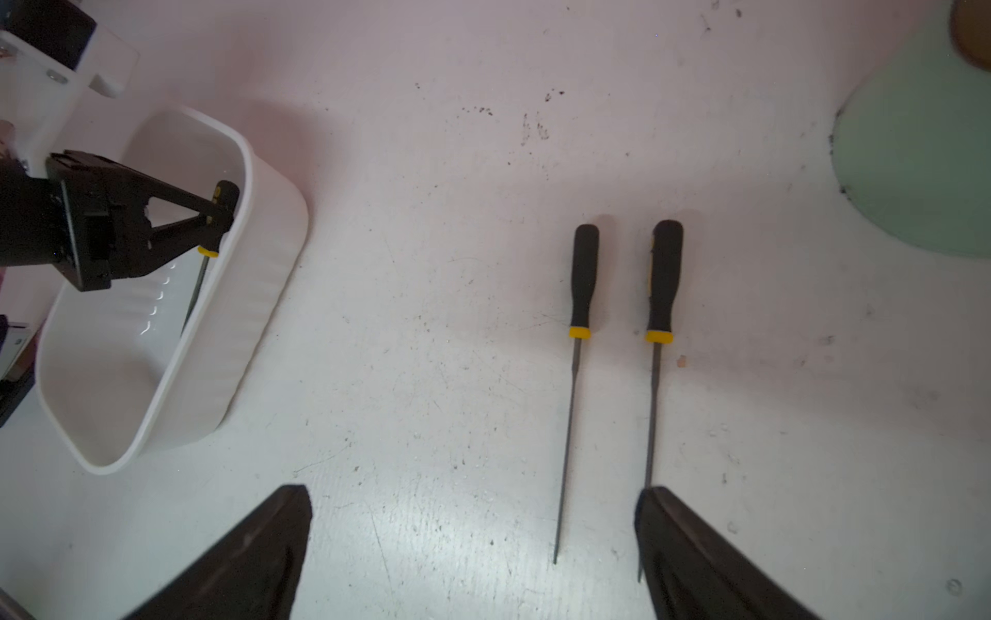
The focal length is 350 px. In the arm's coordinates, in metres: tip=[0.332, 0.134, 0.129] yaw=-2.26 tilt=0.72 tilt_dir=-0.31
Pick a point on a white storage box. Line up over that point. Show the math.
White storage box: at (136, 380)
Going straight down, the gripper lands at: (544, 440)
Error right in the image ≈ -0.380 m
Error up in the image ≈ 0.032 m
Image right, in the arm's axes = (cos(yaw), sin(yaw)) = (cos(-2.26), sin(-2.26)) = (-0.636, -0.772)
Image up, in the arm's axes = (-sin(yaw), cos(yaw)) = (0.772, -0.636)
Move = error right × image right + error up × image up = -0.380 × (-0.636, -0.772) + 0.032 × (0.772, -0.636) = (0.266, 0.273) m
New position = tip + move = (0.332, 0.134) + (0.266, 0.273) = (0.598, 0.407) m
Distance to move = √(0.266² + 0.273²) = 0.381 m
Lined up before moving (within 0.02 m)? 0.381 ≥ 0.02, so no
